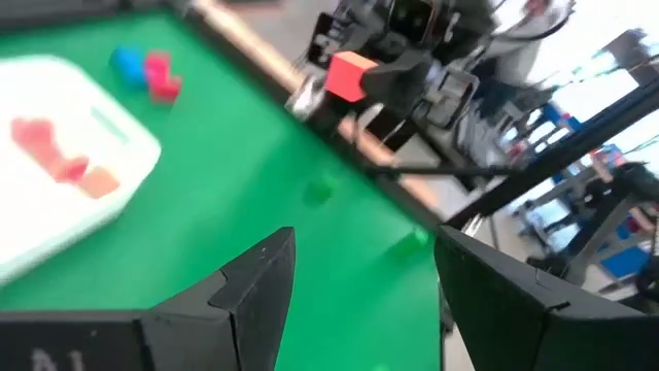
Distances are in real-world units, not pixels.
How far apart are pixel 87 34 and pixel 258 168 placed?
0.990ft

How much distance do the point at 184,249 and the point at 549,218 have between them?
4.12m

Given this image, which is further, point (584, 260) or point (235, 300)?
point (584, 260)

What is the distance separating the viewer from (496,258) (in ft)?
0.27

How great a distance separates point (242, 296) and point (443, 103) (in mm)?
314

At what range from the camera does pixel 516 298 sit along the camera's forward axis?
0.07 m

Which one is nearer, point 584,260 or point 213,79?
point 213,79

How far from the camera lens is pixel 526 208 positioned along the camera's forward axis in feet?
12.47

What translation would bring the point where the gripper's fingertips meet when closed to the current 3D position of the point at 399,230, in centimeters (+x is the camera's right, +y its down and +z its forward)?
(12.3, 6.4, 55.8)

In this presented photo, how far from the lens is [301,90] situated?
0.72 meters

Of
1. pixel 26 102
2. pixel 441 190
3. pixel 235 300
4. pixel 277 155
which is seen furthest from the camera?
pixel 441 190

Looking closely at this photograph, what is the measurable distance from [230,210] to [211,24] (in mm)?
441

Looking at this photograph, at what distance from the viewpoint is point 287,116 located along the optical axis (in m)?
0.66

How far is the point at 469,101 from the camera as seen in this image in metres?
0.32

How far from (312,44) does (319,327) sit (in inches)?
13.32

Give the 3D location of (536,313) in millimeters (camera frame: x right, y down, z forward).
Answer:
(37, 23, 60)

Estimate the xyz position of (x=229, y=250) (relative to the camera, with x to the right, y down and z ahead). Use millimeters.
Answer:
(-125, 75, 404)

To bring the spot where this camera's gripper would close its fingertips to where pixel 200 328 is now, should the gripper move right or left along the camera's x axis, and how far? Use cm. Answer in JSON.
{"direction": "left", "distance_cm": 2.9}

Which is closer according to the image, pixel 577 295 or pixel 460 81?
pixel 577 295

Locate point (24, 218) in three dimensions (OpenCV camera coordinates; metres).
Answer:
(-0.273, 0.027, 0.292)

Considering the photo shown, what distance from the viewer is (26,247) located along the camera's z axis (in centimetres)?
23.7

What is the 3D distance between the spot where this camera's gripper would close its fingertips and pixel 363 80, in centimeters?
20.0

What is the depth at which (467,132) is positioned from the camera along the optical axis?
1.09m

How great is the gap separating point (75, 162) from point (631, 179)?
83.3 centimetres

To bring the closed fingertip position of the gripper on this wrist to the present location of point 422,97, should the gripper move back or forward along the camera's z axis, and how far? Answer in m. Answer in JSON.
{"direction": "forward", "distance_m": 0.218}

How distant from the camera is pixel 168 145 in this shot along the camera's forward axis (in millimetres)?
442

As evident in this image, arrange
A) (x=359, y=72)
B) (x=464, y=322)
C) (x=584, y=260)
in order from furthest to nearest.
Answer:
1. (x=584, y=260)
2. (x=359, y=72)
3. (x=464, y=322)
